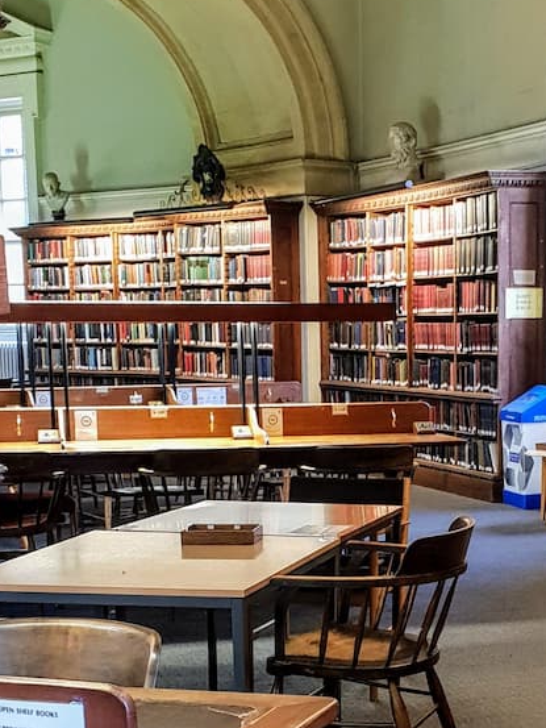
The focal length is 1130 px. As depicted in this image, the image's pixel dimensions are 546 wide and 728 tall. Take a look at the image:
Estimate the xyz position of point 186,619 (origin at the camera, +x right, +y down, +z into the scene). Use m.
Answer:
(-0.42, 1.23, 5.44)

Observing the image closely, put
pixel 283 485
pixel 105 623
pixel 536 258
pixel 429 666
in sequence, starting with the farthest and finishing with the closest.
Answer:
pixel 536 258
pixel 283 485
pixel 429 666
pixel 105 623

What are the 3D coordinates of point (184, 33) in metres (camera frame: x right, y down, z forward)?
(-0.87, -3.35, 11.98)

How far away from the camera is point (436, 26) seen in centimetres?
981

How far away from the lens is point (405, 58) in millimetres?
10237

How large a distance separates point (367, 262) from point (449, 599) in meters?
7.10

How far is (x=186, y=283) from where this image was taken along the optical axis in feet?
38.5

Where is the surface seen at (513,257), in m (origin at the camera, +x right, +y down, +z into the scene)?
(1.76, -0.78, 8.21)

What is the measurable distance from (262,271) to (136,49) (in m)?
3.44

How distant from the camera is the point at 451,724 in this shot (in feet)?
10.3

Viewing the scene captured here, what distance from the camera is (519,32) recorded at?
8.73 meters

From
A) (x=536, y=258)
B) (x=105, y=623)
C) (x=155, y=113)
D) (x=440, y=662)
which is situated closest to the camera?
(x=105, y=623)

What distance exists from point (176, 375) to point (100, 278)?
1798 millimetres

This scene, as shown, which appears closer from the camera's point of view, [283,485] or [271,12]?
[283,485]

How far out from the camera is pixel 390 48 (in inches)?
412

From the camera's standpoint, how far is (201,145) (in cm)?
1180

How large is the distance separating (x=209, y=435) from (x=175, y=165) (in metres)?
7.12

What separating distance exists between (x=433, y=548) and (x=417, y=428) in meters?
3.29

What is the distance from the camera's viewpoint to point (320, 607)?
5332 millimetres

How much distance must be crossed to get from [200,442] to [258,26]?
239 inches

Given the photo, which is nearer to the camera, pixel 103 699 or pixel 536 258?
pixel 103 699

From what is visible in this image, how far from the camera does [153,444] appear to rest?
231 inches

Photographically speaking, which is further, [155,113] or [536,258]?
[155,113]
